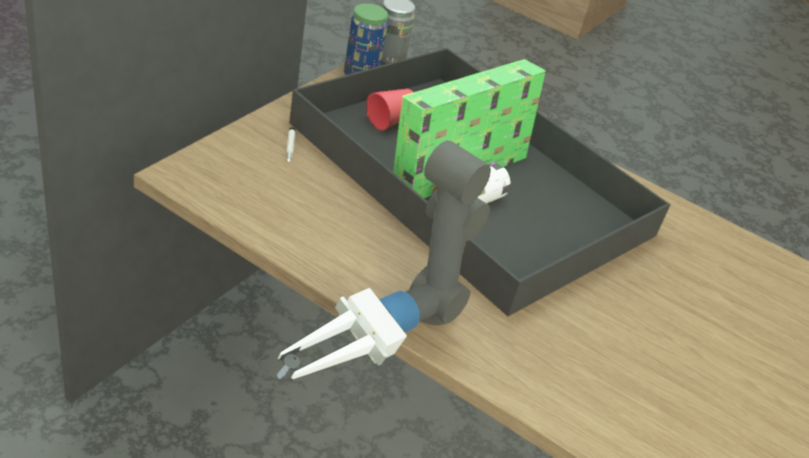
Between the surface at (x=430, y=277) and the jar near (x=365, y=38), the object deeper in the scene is the jar near (x=365, y=38).
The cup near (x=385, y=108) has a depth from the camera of 5.8 ft.
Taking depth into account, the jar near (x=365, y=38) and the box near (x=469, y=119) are 1.2 ft apart.
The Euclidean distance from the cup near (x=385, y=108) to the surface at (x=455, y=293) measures 2.0 ft.
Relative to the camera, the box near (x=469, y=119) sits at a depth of 5.2 ft.
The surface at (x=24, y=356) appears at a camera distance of 7.1 ft.
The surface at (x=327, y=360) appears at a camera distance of 3.8 ft.
